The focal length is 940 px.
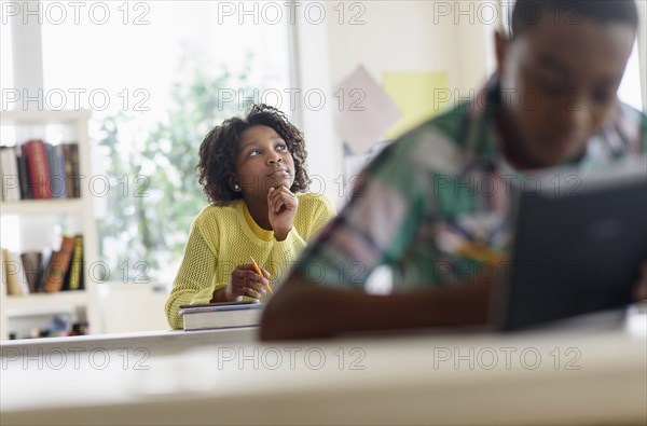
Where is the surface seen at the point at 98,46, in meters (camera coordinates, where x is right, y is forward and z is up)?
(-1.11, 4.63, 0.82)

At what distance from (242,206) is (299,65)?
7.33 feet

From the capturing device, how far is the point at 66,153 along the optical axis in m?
4.10

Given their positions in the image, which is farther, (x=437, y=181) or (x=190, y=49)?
(x=190, y=49)

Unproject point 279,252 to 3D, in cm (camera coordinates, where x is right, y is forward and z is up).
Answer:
(-12, 259, -11)

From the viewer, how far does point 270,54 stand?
4.88 m

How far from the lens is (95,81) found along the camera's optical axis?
4.61m

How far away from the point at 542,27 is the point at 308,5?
3.65 meters

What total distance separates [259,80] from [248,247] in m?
2.36

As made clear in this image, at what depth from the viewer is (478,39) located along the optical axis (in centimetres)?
482

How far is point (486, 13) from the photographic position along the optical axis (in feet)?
15.7

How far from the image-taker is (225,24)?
4.80m

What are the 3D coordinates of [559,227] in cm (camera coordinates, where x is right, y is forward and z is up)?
(18, 73, -1)

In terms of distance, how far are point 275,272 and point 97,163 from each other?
6.87 feet

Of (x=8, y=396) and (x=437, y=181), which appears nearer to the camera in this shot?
(x=8, y=396)

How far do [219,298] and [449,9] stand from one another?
3079 mm

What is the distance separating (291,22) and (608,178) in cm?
421

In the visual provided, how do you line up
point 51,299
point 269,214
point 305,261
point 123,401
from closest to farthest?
point 123,401
point 305,261
point 269,214
point 51,299

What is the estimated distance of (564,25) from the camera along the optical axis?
3.98 feet

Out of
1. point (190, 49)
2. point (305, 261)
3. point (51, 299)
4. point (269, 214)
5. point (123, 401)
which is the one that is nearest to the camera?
point (123, 401)

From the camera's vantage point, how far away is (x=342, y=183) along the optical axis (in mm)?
4742

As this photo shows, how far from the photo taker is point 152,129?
466 cm

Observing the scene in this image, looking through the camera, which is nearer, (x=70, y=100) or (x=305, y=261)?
(x=305, y=261)
